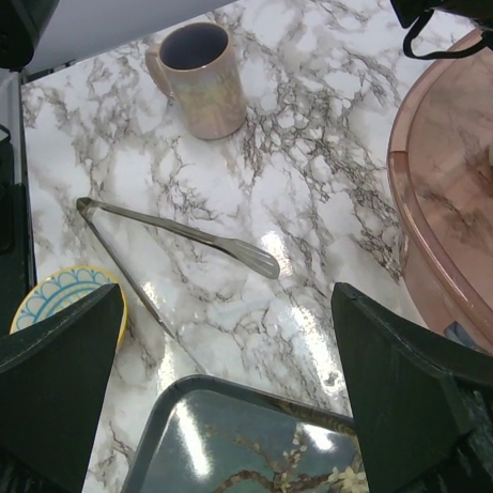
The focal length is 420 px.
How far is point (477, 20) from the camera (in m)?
0.281
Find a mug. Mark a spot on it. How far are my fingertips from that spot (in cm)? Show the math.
Where the fingertips would meet: at (225, 294), depth ≈ 14.9 cm
Mug: at (210, 80), depth ≈ 47.3 cm
Forward = object depth - fingertip depth = 47.3 - 14.9 = 32.4 cm
Right of the fingertips ≈ -3.0 cm
Down from the fingertips ≈ -19.8 cm
Distance = √(forward² + right² + down²) = √(32.4² + (-3.0)² + (-19.8)²) = 38.1 cm
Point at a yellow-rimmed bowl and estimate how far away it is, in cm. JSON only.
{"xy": [72, 283], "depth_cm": 44.1}
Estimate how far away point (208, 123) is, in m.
0.528
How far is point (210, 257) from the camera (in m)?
0.474
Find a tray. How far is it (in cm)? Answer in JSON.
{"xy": [478, 249], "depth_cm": 42.4}
